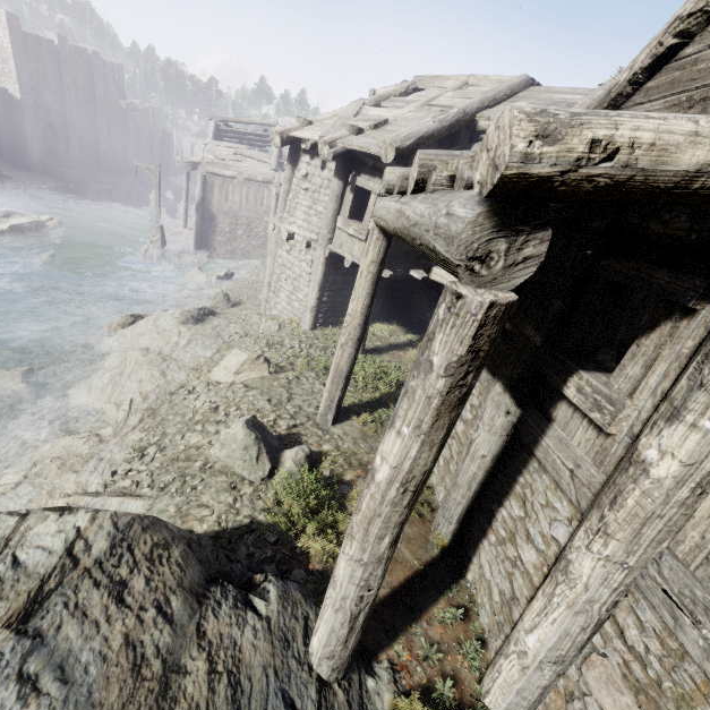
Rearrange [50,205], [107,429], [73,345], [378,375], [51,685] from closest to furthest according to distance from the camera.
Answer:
[51,685], [107,429], [378,375], [73,345], [50,205]

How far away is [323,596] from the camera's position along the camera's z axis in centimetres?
462

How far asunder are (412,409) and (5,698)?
304cm

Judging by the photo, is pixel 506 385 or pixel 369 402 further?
pixel 369 402

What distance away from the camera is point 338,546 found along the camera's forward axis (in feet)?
16.8

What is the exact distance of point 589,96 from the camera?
9175 mm

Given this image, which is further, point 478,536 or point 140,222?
point 140,222

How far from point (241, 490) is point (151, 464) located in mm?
2171

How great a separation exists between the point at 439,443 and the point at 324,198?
10.7 meters

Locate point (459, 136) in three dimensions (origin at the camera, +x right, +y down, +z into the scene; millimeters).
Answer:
(3762, -7883, 12992)

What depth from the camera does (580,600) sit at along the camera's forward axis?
307cm

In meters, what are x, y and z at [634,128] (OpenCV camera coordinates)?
(1.36, -1.10, 1.75)

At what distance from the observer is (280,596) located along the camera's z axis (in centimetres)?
388

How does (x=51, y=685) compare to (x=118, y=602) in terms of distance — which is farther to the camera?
(x=118, y=602)

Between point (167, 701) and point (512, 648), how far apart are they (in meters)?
3.12

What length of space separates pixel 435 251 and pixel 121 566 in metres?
3.69

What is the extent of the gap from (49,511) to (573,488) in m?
4.98

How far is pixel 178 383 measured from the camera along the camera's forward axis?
9631 millimetres

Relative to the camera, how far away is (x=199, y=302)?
16.7 meters

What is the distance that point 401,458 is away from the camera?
2524 mm

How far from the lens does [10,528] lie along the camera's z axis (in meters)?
3.01

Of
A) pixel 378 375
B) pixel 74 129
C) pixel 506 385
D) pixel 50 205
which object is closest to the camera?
pixel 506 385

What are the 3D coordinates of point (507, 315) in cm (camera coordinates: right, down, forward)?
(91, -24, 214)
